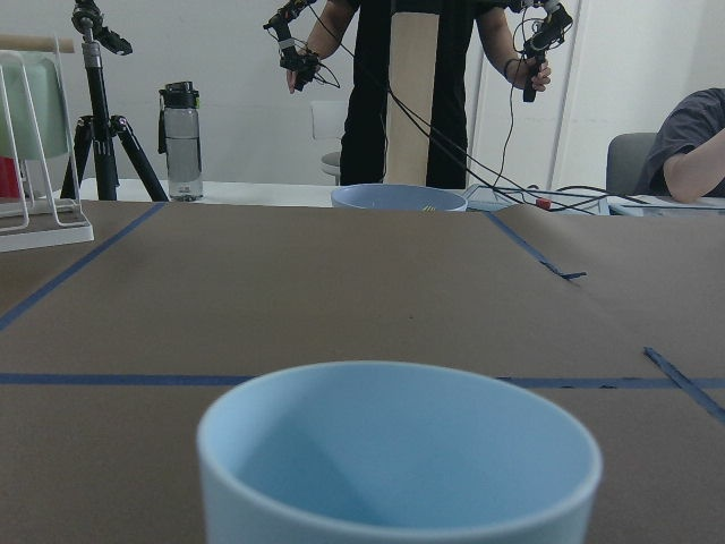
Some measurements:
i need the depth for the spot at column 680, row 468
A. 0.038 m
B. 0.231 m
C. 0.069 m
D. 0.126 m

B. 0.231 m

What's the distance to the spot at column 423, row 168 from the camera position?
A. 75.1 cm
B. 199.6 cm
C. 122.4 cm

C. 122.4 cm

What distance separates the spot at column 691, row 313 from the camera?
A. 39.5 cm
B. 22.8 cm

A. 39.5 cm

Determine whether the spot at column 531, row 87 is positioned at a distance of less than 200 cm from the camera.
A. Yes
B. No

A. Yes

